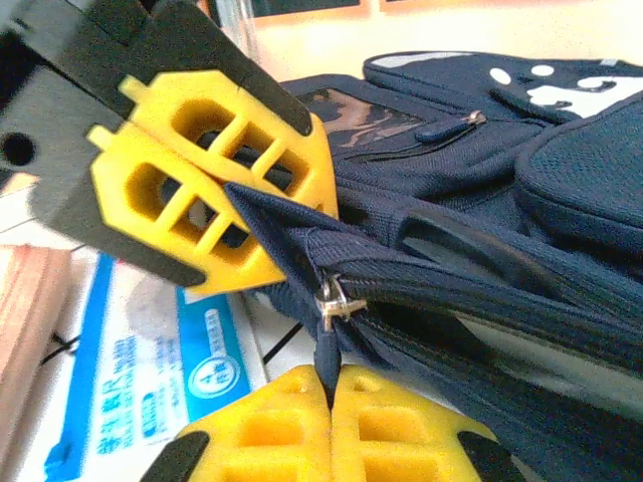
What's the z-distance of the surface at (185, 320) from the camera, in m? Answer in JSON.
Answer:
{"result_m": 0.202}
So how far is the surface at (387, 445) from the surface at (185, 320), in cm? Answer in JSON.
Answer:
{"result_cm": 16.3}
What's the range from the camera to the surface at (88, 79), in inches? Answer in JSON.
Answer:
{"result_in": 2.8}
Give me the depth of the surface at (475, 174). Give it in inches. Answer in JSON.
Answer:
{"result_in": 6.4}
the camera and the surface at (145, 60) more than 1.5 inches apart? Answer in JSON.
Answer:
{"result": true}
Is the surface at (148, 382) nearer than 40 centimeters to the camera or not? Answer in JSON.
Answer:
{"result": true}
